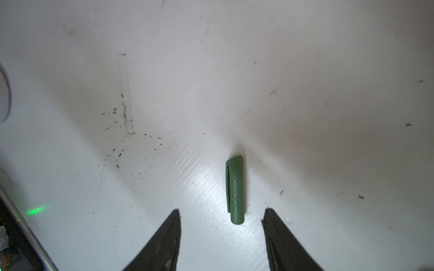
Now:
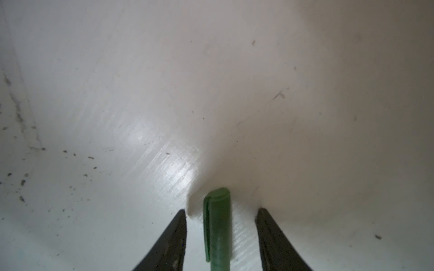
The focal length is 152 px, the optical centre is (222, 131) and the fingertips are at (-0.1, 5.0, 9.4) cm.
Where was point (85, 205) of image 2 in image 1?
[153, 170]
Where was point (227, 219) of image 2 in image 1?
[242, 179]
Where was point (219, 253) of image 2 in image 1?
[236, 206]
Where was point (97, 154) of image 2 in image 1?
[163, 135]
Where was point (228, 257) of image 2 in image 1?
[243, 209]
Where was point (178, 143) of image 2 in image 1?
[210, 126]
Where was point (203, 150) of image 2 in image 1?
[226, 131]
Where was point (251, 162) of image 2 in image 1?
[257, 137]
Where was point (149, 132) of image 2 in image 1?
[193, 120]
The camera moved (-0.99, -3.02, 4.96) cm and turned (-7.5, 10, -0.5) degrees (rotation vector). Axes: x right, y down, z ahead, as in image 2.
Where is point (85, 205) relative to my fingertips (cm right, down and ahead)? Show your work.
In image 1: (153, 170)
Lens distortion: small
Without the rotation = (153, 170) rotated by (7.5, -10, 0.5) degrees = (120, 151)
Disparity in y = 151 - 205 = -54 px
Pixels from centre = 151 - 131 = 20 px
Depth = (focal length × move down - pixels from centre × move ahead) / disparity = (152 × (-3.02) - 20 × 4.96) / (-54) = (-459.04 - 99.2) / (-54) = -558.24 / (-54) = 10.3 cm
Right of the camera ≈ -9.3 cm
Down from the camera ≈ 4.7 cm
Offset = (right, down, depth) - fingertips = (-9.3, 4.7, 10.3) - (-0.1, 5.0, 9.4) = (-9.2, -0.3, 0.9) cm
Between the fingers? no
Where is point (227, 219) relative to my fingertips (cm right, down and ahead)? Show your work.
In image 1: (242, 179)
Lens distortion: small
Without the rotation = (242, 179) rotated by (7.5, -10, 0.5) degrees = (215, 158)
Disparity in y = 158 - 219 = -61 px
Pixels from centre = 158 - 131 = 27 px
Depth = (focal length × move down - pixels from centre × move ahead) / disparity = (152 × (-3.02) - 27 × 4.96) / (-61) = (-459.04 - 133.92) / (-61) = -592.96 / (-61) = 9.7 cm
Right of the camera ≈ 0.4 cm
Down from the camera ≈ 5.3 cm
Offset = (right, down, depth) - fingertips = (0.4, 5.3, 9.7) - (-0.1, 5.0, 9.4) = (0.5, 0.3, 0.3) cm
Between the fingers? yes
